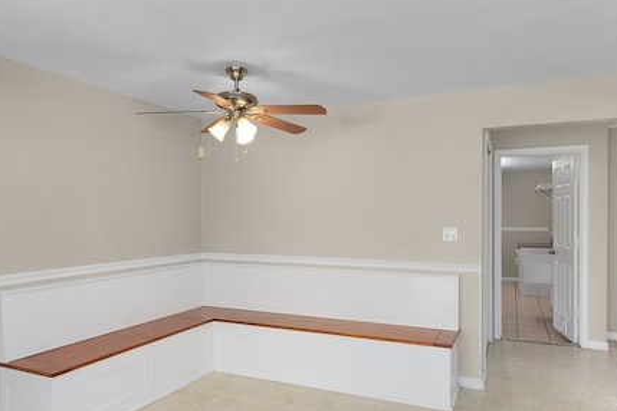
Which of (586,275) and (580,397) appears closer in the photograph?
(580,397)

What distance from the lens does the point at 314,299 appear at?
438 centimetres

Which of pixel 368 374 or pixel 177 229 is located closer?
pixel 368 374

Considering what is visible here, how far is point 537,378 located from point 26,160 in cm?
429

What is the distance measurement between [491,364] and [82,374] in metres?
3.48

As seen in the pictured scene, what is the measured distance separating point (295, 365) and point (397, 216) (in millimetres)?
1524

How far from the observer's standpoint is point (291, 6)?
2317mm

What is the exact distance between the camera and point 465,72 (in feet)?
11.1

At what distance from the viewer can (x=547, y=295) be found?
7.78m

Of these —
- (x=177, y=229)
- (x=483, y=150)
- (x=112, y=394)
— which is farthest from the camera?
(x=177, y=229)

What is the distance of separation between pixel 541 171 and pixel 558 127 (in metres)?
5.55

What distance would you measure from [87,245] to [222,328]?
1.36 metres

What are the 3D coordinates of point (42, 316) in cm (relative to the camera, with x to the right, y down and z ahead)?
(-180, 76, 316)

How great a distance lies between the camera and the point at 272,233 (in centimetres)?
462

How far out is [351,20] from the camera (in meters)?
2.50

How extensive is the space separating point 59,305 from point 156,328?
0.81 metres

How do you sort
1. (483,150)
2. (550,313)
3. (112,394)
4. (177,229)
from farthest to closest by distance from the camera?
(550,313) → (177,229) → (483,150) → (112,394)

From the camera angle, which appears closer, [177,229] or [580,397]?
[580,397]

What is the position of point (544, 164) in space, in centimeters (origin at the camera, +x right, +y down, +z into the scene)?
(436, -75, 899)

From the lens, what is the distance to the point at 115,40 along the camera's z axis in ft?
9.03

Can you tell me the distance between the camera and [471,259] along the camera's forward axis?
388 cm

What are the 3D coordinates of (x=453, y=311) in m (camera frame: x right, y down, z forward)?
(1.17, 0.86, 3.87)

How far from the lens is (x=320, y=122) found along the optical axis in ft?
14.5
